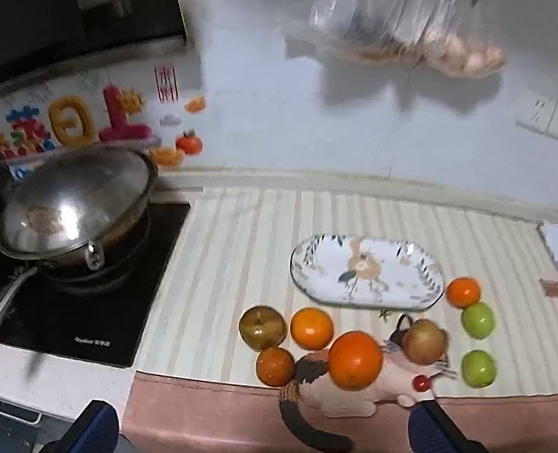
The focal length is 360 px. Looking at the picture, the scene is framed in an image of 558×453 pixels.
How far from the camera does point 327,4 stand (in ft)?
1.436

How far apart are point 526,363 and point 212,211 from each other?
2.269 ft

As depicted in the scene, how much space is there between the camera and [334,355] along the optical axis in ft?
1.447

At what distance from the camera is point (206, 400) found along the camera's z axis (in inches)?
17.29

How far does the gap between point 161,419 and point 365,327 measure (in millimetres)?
342

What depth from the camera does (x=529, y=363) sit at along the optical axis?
478 millimetres

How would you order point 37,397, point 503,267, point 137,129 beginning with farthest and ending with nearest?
point 137,129
point 503,267
point 37,397

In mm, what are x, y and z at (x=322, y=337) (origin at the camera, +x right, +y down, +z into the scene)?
(63, 157, 485)

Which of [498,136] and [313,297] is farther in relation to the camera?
[498,136]

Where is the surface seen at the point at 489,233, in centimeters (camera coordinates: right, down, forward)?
(49.6, -0.7, 73.7)

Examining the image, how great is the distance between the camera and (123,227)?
0.526 meters

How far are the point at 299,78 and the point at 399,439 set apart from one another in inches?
25.19

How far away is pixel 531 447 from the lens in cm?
38.1

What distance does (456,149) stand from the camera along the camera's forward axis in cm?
71.4

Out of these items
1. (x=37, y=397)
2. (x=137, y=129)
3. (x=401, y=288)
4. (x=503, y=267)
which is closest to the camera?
(x=37, y=397)

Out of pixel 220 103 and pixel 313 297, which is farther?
pixel 220 103

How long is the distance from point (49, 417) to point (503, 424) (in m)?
0.731

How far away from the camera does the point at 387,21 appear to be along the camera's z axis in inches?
18.46

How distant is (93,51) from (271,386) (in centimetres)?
64.6

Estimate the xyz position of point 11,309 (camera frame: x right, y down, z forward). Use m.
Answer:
(-0.527, 0.136, 0.541)

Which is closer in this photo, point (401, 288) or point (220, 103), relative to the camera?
point (401, 288)

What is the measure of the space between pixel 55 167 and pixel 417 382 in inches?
26.78

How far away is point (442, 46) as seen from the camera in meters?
0.492
